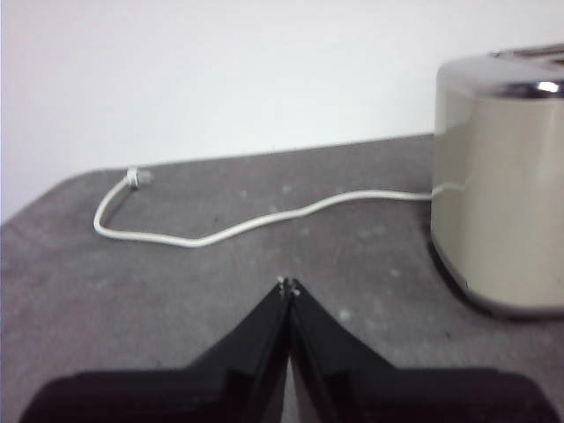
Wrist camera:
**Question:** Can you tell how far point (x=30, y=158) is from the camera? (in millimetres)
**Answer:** 779 mm

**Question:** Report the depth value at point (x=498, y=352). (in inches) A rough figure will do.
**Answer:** 11 in

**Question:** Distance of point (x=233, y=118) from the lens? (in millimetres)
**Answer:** 762 mm

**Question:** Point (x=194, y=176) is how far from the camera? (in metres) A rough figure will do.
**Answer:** 0.70 m

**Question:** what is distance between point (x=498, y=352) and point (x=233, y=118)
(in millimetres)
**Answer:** 610 mm

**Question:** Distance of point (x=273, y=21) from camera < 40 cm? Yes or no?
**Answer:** no

